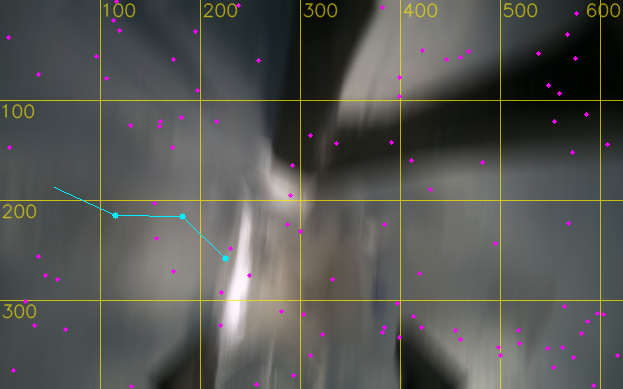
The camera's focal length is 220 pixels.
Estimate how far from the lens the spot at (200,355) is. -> about 7.9 cm
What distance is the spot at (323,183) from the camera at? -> about 5.9 cm
